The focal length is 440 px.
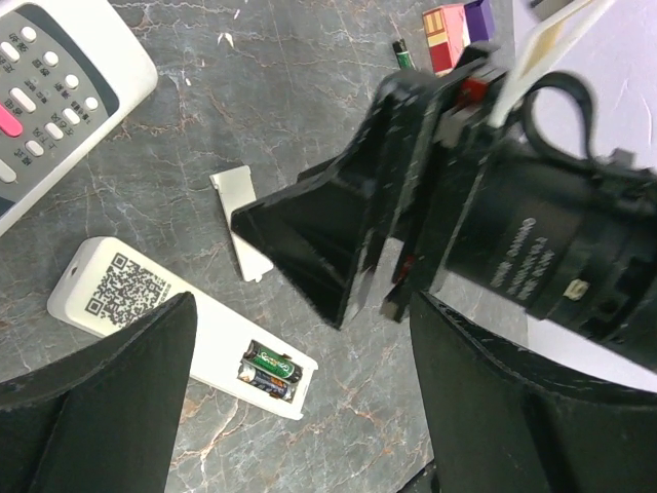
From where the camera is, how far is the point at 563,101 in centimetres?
69.8

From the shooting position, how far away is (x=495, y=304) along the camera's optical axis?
1.939ft

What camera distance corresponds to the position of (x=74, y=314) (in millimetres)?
156

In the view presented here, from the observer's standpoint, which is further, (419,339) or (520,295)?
(520,295)

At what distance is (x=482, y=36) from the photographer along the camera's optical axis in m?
0.50

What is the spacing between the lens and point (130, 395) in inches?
3.59

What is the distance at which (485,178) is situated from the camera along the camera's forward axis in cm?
15.2

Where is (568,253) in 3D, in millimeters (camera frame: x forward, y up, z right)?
(145, -2, 77)

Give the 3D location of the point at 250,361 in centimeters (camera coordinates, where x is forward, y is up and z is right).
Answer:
(22.4, -5.8, -4.0)

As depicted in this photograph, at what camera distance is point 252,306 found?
0.25 m

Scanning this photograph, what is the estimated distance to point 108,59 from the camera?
0.17m

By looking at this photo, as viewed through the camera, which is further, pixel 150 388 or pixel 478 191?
pixel 478 191

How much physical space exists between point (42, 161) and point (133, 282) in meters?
0.06

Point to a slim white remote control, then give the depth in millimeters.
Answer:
(213, 331), 204 millimeters

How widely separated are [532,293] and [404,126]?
2.94 inches

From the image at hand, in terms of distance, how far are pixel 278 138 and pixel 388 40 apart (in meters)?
0.18

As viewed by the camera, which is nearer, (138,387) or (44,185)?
(138,387)

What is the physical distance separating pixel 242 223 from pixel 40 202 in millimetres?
82
